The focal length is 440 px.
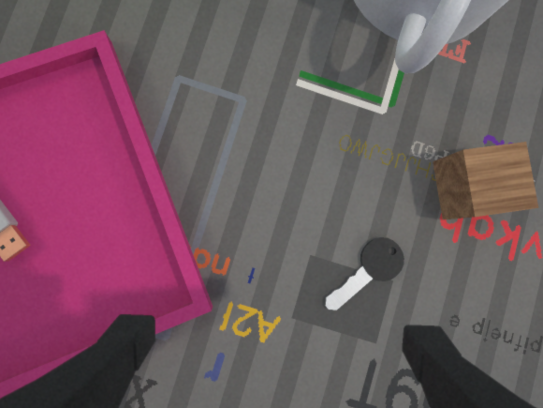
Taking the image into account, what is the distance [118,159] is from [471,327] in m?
0.198

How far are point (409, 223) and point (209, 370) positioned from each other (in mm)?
125

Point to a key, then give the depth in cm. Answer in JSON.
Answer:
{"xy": [369, 270], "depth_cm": 22.0}

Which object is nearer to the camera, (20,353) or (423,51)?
(423,51)

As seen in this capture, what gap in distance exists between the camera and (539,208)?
0.764 ft

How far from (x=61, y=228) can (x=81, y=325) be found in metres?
0.047

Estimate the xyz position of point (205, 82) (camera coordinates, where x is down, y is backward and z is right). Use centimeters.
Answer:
(-6.3, -22.4, -3.4)

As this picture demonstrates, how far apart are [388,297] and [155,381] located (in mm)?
122

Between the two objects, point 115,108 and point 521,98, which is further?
point 521,98

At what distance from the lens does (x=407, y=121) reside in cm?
23.1

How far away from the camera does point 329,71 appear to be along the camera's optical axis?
0.229 m

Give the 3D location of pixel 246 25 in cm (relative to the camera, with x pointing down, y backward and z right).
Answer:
(-9.4, -22.8, -1.3)

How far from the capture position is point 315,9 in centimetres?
23.1

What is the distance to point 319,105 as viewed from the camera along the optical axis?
0.227m

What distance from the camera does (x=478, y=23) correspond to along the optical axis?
8.72 inches

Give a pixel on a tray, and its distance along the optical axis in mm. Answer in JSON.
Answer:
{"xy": [71, 215], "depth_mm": 210}

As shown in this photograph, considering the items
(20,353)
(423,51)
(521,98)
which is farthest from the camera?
(521,98)

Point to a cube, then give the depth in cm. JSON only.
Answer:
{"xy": [485, 181], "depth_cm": 19.9}

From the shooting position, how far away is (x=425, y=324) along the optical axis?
223 millimetres

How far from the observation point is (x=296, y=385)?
0.215 metres
